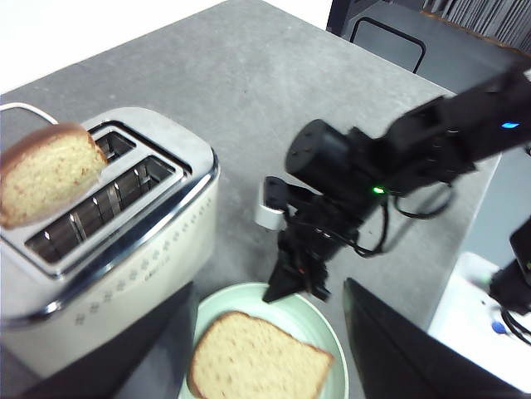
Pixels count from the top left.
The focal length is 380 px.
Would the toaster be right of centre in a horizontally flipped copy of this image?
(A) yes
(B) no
A
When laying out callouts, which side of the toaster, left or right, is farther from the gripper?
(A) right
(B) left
B
